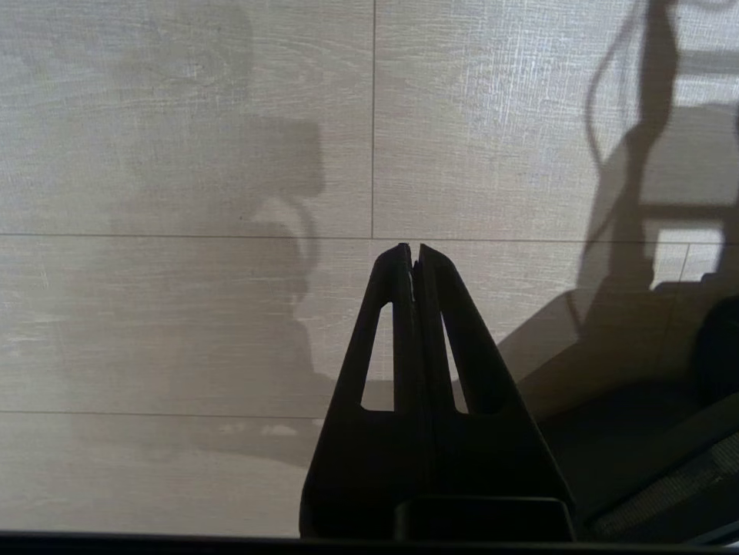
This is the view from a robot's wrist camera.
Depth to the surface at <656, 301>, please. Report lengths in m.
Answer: 0.465 m
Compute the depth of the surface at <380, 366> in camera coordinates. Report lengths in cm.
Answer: 48.4 cm
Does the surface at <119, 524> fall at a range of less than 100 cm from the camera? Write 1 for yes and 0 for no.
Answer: 1
